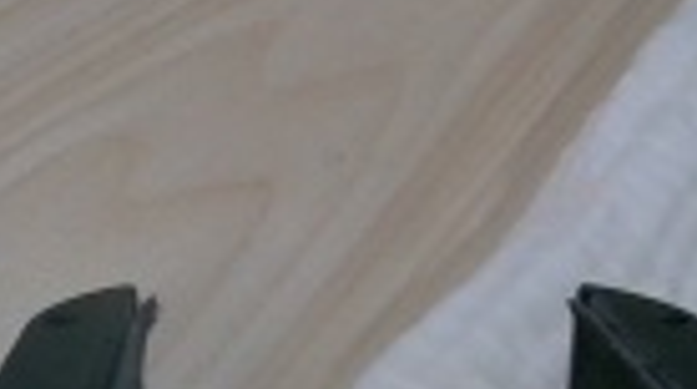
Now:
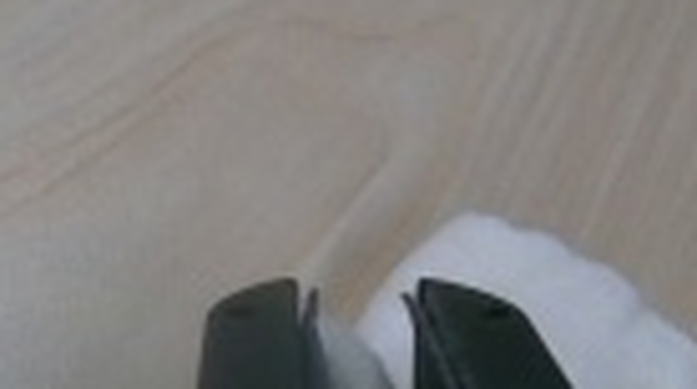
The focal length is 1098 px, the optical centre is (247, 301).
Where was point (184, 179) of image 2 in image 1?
out of view
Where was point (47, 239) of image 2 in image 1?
out of view
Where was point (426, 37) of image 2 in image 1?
out of view
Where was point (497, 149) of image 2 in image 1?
out of view
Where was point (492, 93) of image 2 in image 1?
out of view
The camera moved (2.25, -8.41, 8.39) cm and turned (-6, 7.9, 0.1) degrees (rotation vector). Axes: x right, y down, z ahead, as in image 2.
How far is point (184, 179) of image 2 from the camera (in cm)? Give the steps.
In image 1: out of view, so can't triangulate
Estimated depth ≈ 14.0 cm
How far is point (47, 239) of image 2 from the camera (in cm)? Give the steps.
In image 1: out of view, so can't triangulate
Estimated depth ≈ 12.9 cm
